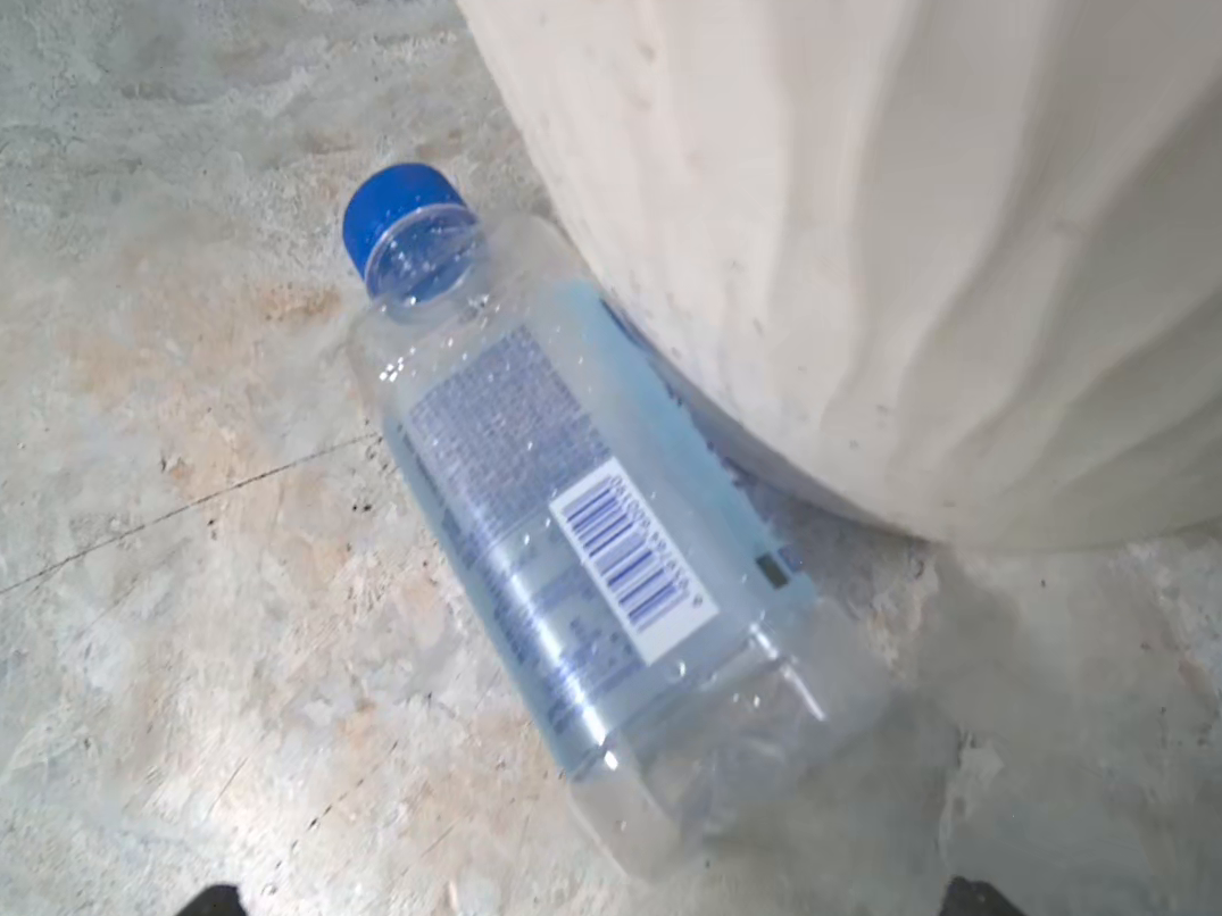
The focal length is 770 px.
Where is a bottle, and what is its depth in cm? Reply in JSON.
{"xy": [697, 680], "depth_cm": 12.5}
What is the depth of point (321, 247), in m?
0.246
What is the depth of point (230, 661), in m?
0.207
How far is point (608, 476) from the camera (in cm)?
13.8
